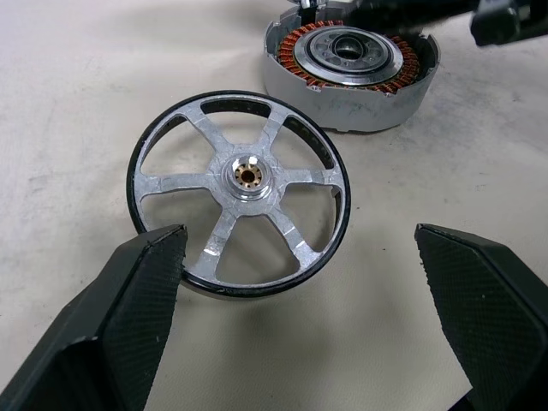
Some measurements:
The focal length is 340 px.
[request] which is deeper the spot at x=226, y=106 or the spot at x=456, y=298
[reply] The spot at x=226, y=106 is further.
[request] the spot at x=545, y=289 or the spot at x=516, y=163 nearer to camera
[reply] I'd say the spot at x=545, y=289.
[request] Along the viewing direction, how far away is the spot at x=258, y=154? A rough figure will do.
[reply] 0.12 m.
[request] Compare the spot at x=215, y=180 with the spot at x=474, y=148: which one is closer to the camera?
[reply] The spot at x=215, y=180 is closer.
